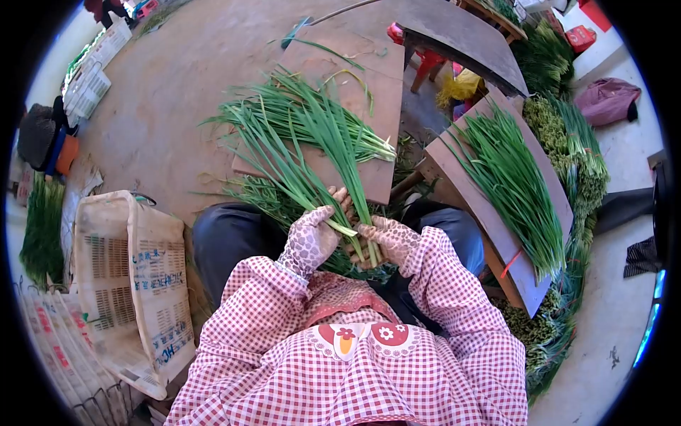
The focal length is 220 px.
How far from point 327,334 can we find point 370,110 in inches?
18.54

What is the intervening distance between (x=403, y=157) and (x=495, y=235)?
1.803ft

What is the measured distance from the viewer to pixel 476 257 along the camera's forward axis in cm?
36.6

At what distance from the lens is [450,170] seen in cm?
42.4

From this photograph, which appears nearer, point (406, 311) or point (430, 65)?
point (406, 311)

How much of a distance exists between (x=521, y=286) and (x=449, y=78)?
40.39 inches

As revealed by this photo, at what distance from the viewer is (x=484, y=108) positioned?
18.76 inches

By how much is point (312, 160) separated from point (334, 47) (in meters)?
0.382

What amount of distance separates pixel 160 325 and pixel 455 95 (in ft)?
5.159

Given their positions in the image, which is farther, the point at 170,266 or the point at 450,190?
the point at 170,266

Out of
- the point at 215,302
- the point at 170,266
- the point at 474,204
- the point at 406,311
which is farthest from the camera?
the point at 170,266

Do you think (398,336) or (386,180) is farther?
(386,180)

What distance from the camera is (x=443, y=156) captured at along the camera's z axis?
0.427 meters

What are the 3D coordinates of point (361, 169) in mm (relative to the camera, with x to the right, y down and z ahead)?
(49, -96, 455)

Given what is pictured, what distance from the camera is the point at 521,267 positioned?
40.4 centimetres

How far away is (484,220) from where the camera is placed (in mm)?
412

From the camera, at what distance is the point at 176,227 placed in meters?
0.663

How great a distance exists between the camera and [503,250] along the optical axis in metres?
0.407

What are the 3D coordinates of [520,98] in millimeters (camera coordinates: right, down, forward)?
(1031, -659, 770)

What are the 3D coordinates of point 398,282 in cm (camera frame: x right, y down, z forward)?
(12.2, 13.9, 41.9)

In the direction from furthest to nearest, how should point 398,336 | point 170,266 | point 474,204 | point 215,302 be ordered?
point 170,266 > point 474,204 > point 215,302 > point 398,336

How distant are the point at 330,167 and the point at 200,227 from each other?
0.926ft

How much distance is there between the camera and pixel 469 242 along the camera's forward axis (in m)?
0.356
